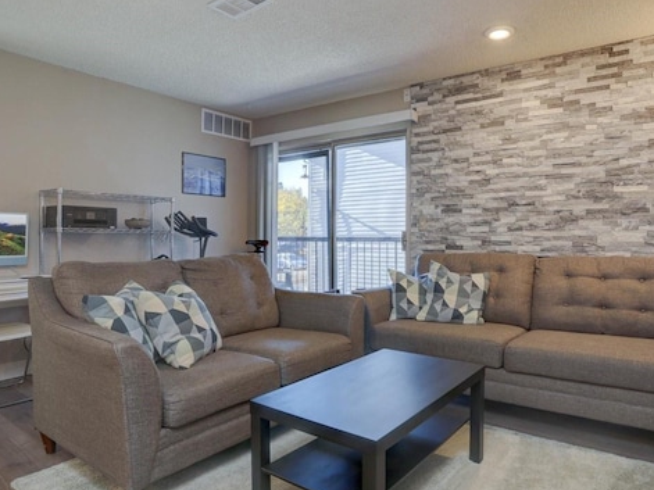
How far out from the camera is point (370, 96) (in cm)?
405

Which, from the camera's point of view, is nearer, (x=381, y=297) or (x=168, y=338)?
(x=168, y=338)

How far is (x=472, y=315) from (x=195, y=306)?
168cm

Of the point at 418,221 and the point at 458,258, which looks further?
the point at 418,221

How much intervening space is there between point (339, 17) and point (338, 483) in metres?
2.46

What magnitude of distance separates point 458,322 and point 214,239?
9.59 feet

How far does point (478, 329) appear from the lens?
2609mm

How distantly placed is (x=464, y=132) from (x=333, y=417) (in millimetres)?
2752

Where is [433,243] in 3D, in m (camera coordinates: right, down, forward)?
(0.92, -0.01, 3.65)

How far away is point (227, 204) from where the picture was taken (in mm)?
4904

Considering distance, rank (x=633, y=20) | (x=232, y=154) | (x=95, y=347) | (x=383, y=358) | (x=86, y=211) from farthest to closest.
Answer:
(x=232, y=154)
(x=86, y=211)
(x=633, y=20)
(x=383, y=358)
(x=95, y=347)

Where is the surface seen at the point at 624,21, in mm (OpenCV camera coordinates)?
(1804, -1358, 2472)

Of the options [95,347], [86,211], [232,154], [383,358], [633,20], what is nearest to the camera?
[95,347]

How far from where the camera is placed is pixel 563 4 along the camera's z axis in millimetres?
2328

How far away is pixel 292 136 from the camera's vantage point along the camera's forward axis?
4.53 meters

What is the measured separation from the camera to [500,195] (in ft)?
10.8

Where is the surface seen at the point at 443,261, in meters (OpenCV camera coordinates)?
(0.87, 0.12, 3.19)

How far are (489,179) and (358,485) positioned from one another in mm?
2594

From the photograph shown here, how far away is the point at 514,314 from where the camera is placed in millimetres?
2751

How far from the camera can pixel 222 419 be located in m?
1.93

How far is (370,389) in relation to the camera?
1677 millimetres

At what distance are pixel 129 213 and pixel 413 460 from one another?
11.3ft

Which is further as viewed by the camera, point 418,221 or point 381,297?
point 418,221
